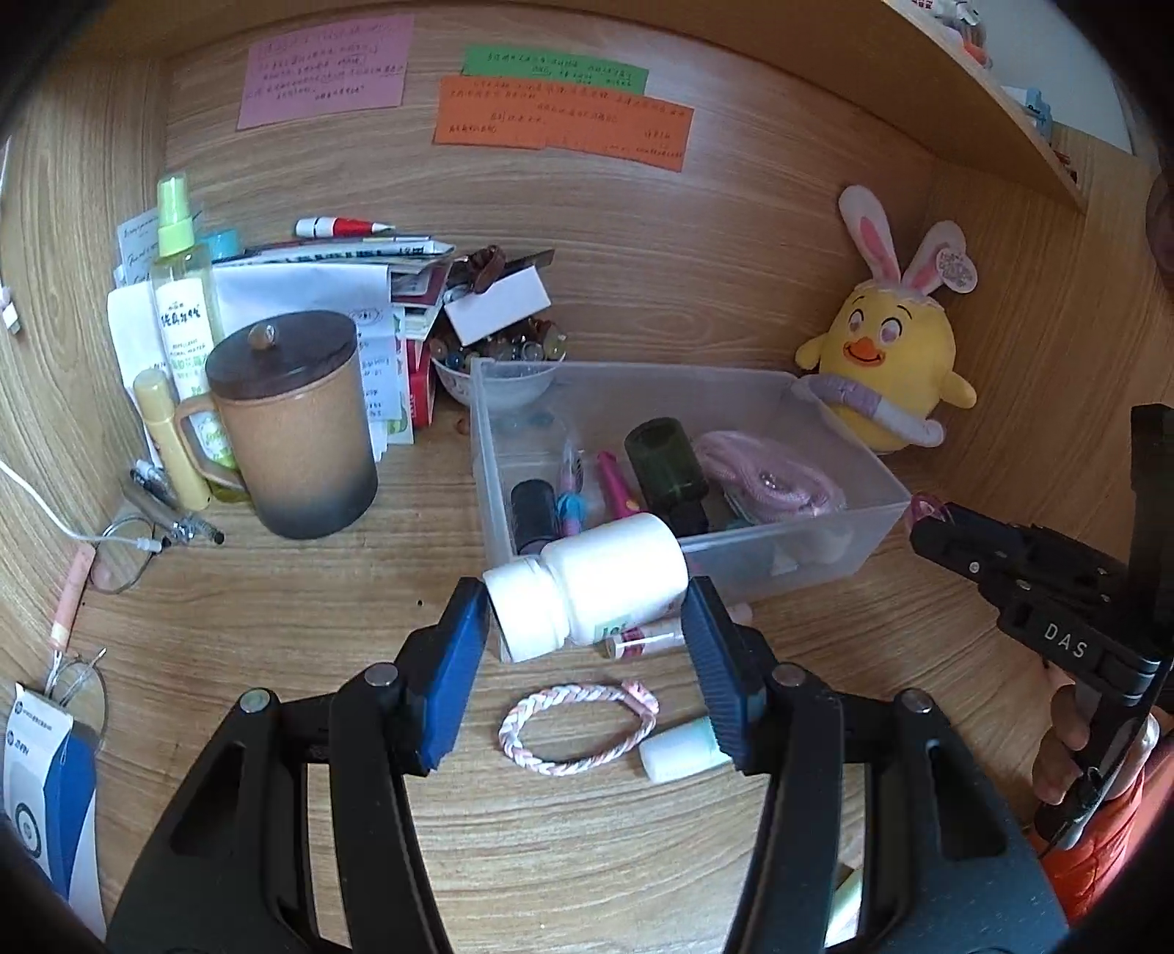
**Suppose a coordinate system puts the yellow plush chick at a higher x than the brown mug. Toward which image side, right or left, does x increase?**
right

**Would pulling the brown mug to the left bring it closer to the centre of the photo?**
no

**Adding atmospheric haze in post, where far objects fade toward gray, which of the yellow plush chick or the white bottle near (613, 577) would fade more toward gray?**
the yellow plush chick

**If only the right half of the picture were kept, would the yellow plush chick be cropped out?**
no

